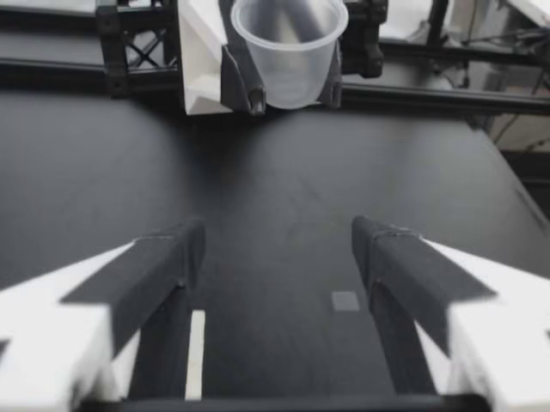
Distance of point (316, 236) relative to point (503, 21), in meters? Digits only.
0.912
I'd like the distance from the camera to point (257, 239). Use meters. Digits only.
0.437
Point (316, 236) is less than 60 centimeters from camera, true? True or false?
True
